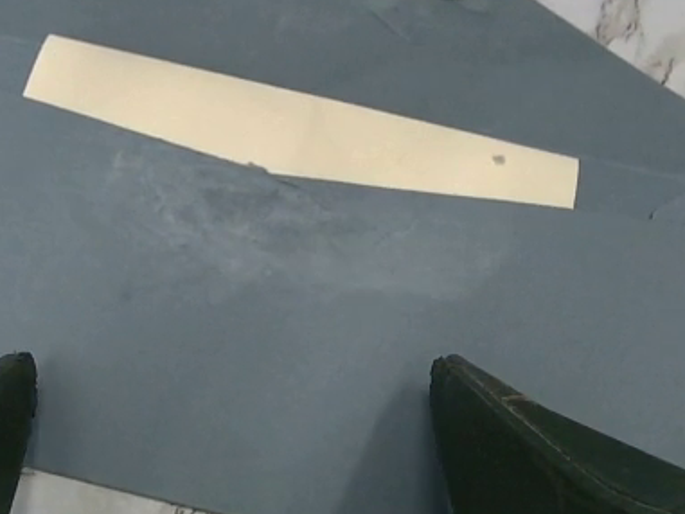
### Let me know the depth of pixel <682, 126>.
19.9 cm

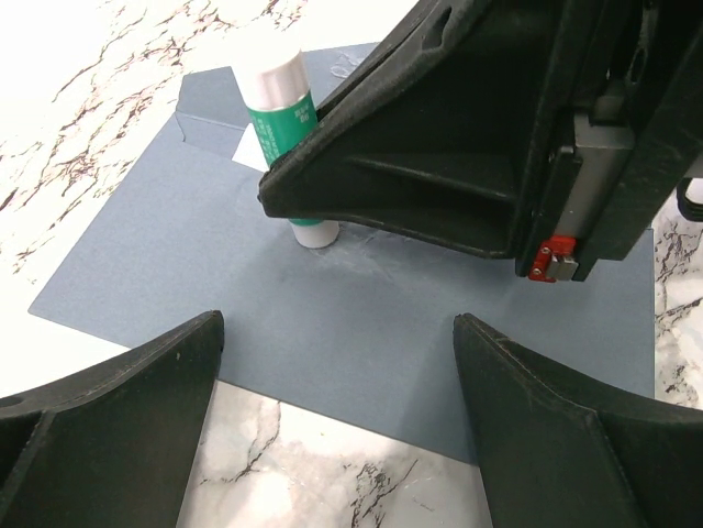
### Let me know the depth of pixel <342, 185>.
12.9 cm

